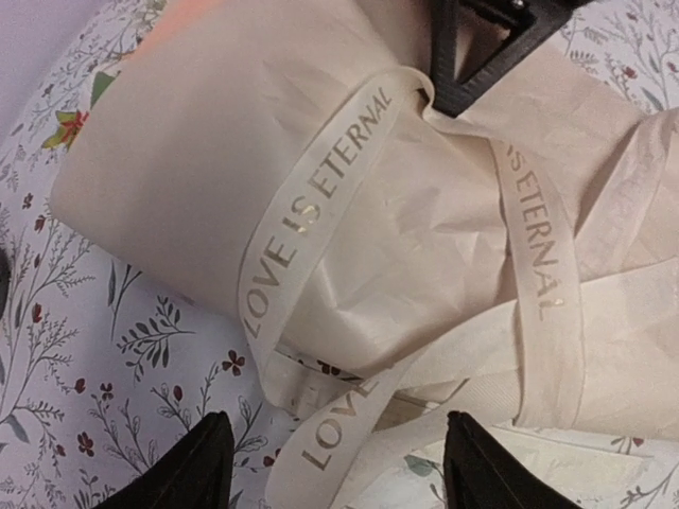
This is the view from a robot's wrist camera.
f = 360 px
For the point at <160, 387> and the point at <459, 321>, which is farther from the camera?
point at <160, 387>
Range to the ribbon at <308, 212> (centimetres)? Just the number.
12.1
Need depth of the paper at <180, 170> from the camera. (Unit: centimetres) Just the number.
12.5
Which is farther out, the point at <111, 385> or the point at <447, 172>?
point at <111, 385>
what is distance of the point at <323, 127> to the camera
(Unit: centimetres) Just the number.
12.8
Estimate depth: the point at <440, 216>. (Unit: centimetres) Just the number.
12.9
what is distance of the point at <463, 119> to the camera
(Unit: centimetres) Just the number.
16.4
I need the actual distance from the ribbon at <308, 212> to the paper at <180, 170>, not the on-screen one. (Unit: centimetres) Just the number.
5.2
